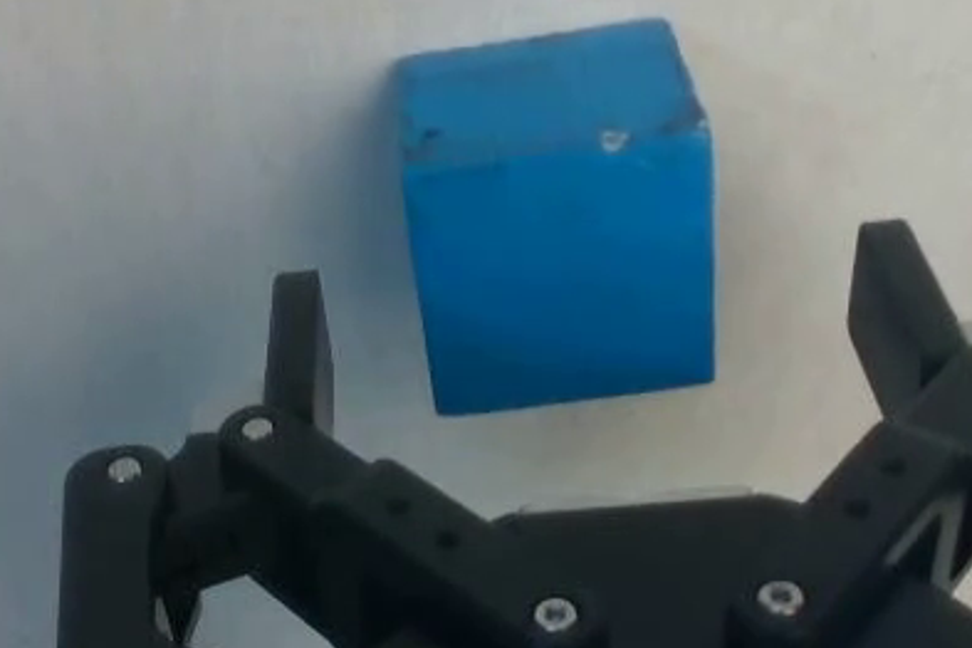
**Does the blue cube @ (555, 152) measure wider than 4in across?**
nope

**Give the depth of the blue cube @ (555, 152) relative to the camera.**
23.7cm

